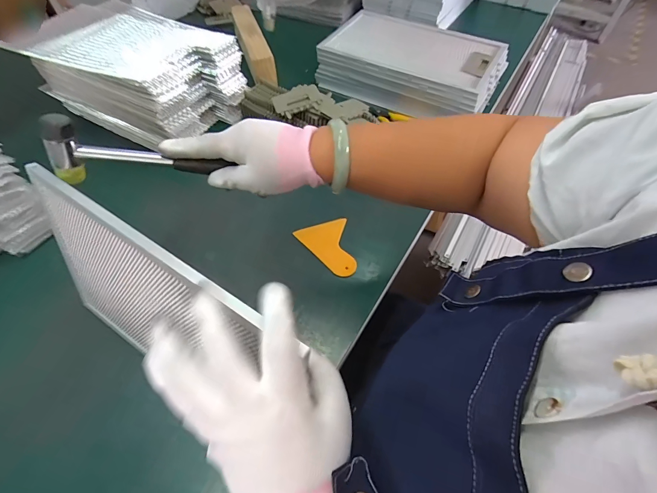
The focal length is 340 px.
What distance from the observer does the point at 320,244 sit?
512mm

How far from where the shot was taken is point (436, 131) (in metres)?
0.334

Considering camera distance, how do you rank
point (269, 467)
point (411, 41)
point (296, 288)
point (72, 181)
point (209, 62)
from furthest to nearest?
point (411, 41), point (209, 62), point (296, 288), point (72, 181), point (269, 467)

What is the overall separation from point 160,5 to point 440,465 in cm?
111.4

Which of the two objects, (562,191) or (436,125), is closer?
(562,191)

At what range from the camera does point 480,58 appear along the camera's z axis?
0.688 metres

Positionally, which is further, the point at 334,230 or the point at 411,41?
the point at 411,41

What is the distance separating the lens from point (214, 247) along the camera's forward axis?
0.510 m

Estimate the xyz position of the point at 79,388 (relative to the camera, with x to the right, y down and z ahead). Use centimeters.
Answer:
(-34.2, 19.5, 46.7)

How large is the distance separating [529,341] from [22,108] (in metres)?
1.187

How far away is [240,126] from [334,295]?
0.294 metres

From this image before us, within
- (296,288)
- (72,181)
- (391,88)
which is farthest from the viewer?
(391,88)

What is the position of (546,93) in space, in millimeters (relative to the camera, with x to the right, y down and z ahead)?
(736, -516, 1149)

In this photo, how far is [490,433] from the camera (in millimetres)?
178

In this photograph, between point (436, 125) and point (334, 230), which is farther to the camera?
point (334, 230)

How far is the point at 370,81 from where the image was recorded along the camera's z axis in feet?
2.252

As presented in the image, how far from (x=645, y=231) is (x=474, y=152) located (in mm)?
173

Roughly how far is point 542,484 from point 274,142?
307 mm

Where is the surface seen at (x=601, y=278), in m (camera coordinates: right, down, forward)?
(0.156, 0.018, 0.194)

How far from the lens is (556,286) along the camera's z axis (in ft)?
0.691

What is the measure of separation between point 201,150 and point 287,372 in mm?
227

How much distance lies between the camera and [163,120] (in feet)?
1.810

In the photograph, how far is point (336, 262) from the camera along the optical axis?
49.9 cm
